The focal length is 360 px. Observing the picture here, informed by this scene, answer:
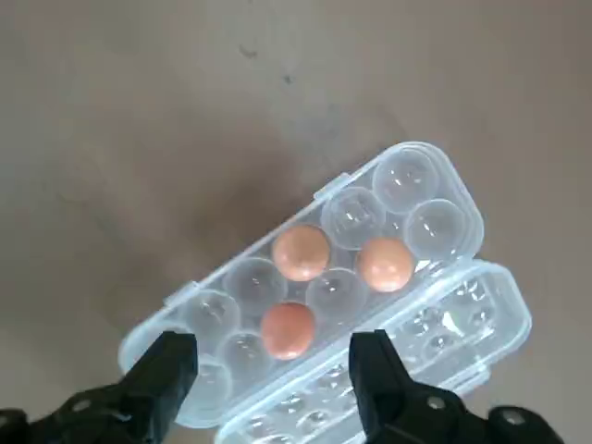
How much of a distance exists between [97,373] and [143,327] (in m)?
0.095

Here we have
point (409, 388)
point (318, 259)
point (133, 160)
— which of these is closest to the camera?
point (409, 388)

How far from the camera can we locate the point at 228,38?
0.872ft

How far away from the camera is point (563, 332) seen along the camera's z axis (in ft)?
1.126

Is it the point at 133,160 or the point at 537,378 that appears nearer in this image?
the point at 133,160

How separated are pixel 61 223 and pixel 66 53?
0.133m

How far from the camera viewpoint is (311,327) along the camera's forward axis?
0.290 m

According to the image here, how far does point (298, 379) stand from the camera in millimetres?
303

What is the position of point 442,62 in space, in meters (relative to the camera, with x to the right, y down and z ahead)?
(0.112, -0.127, 0.276)

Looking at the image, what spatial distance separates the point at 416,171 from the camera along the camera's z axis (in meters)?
0.277

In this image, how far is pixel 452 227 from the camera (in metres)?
0.289

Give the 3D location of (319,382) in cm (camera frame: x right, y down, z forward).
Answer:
(1.9, 14.3, 32.6)

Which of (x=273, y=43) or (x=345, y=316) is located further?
(x=345, y=316)

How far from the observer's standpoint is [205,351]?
30.7 centimetres

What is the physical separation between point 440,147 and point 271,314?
194 millimetres

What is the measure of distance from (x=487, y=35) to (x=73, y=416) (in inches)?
13.14

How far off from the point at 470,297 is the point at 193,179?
10.22 inches

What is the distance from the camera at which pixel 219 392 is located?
318 mm

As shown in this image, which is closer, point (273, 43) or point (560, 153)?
point (273, 43)

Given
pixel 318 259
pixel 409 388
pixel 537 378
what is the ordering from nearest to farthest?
1. pixel 409 388
2. pixel 318 259
3. pixel 537 378

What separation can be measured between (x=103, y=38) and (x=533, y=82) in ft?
1.092

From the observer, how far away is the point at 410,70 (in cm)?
27.7

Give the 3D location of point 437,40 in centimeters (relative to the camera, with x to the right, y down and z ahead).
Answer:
(10.6, -14.2, 27.2)
